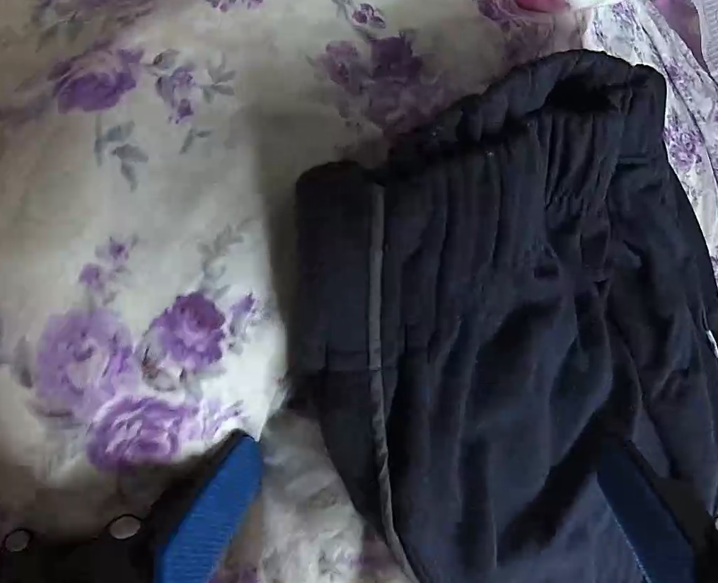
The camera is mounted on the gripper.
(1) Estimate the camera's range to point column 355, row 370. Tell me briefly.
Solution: Looks like 9.6 centimetres.
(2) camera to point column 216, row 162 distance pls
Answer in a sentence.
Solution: The depth is 8.8 centimetres.
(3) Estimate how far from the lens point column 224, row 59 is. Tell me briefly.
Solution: 9.0 centimetres or so.
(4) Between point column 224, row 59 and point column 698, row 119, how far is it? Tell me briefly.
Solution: Roughly 51.0 centimetres in a straight line.
